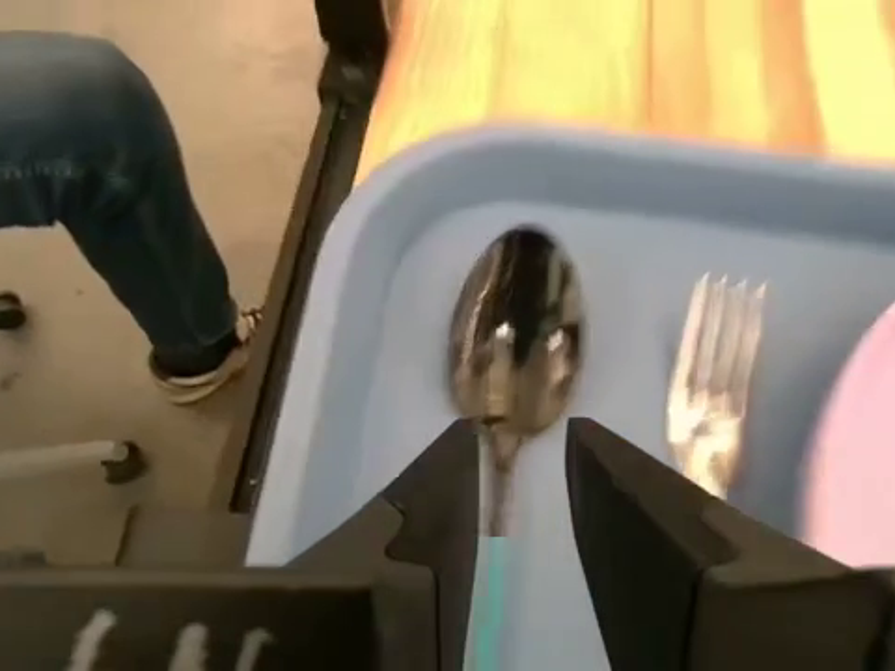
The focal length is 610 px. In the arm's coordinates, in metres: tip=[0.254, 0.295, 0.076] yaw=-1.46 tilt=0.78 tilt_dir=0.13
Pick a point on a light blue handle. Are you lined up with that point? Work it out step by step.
Light blue handle: at (496, 578)
Going straight down, the gripper lands at: (500, 508)
Gap right in the picture ≈ -0.001 m
Gap up in the picture ≈ -0.020 m
Picture right, in the arm's axes = (cos(yaw), sin(yaw)) = (cos(-1.46), sin(-1.46)) = (0.111, -0.994)
Picture up, in the arm's axes = (-sin(yaw), cos(yaw)) = (0.994, 0.111)
Move = gap right × picture right + gap up × picture up = -0.001 × (0.111, -0.994) + (-0.020) × (0.994, 0.111) = (-0.020, -0.001) m
Goal = tip + move = (0.254, 0.295) + (-0.020, -0.001) = (0.234, 0.294) m
Length of the move = √((-0.020)² + (-0.001)²) = 0.02002 m
Lined up (within 0.02 m)? 0.02002 ≥ 0.02, so no
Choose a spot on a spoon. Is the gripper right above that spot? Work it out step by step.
Spoon: at (513, 336)
Going straight down, the gripper lands at: (500, 508)
Gap right in the picture ≈ 0.004 m
Gap up in the picture ≈ 0.046 m
Picture right, in the arm's axes = (cos(yaw), sin(yaw)) = (cos(-1.46), sin(-1.46)) = (0.111, -0.994)
Picture up, in the arm's axes = (-sin(yaw), cos(yaw)) = (0.994, 0.111)
Move = gap right × picture right + gap up × picture up = 0.004 × (0.111, -0.994) + 0.046 × (0.994, 0.111) = (0.046, 0.001) m
Goal = tip + move = (0.254, 0.295) + (0.046, 0.001) = (0.300, 0.296) m
Length of the move = √(0.046² + 0.001²) = 0.046 m
Lined up (within 0.02 m)? 0.046 ≥ 0.02, so no
